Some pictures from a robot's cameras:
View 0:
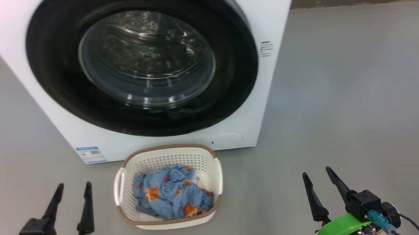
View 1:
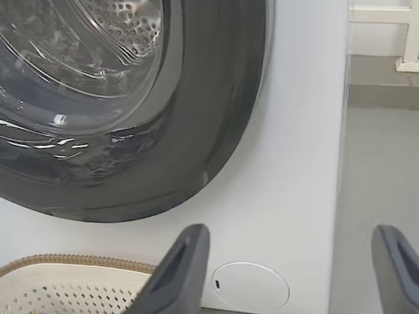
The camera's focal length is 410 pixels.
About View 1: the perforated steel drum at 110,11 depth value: 44.0 cm
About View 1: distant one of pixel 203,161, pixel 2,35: pixel 2,35
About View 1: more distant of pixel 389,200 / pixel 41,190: pixel 389,200
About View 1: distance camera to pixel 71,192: 46.8 cm
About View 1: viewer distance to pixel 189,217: 48.9 cm
